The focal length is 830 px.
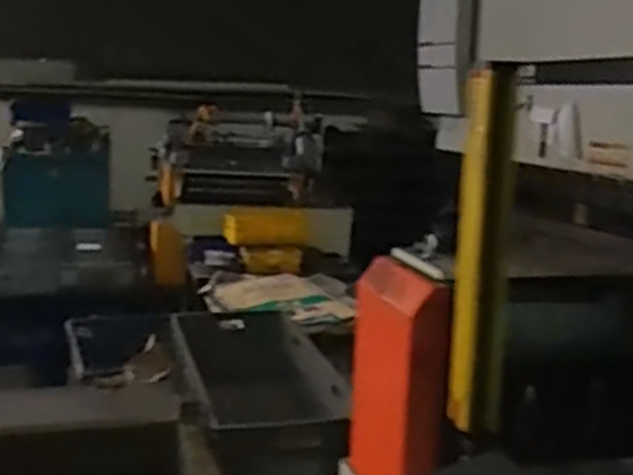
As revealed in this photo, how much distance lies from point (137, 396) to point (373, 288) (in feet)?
5.037

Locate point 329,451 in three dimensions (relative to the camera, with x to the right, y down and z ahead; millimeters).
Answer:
(32, 522, 2035)

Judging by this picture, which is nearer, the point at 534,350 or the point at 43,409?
the point at 534,350

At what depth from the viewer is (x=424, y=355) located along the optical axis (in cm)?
138.5

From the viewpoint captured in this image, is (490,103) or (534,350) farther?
(534,350)

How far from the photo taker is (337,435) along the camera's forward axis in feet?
6.657

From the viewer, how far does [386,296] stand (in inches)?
57.74

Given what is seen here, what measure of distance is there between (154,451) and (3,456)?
1.020 feet

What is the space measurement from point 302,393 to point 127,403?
759 mm

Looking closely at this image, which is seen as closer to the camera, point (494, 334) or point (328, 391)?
point (494, 334)

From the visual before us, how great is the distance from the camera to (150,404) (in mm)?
2793

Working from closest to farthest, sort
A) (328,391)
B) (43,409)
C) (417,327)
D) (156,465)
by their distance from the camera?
(417,327), (156,465), (328,391), (43,409)

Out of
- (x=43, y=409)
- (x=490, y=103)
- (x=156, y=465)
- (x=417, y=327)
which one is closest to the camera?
(x=490, y=103)

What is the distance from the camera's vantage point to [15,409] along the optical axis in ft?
8.593

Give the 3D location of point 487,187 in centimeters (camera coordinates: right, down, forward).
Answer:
(22.7, -6.7, 111.8)

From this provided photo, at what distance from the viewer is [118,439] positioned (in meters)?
1.803

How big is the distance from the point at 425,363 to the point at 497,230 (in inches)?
13.51

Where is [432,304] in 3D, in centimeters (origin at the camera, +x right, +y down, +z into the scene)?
(18.9, 11.0, 136.7)

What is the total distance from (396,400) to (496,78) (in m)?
0.601

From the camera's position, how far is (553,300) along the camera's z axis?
4.777ft

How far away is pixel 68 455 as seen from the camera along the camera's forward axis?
1.763 meters

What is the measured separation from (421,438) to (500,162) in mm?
523

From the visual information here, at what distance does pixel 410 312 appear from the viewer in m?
1.386
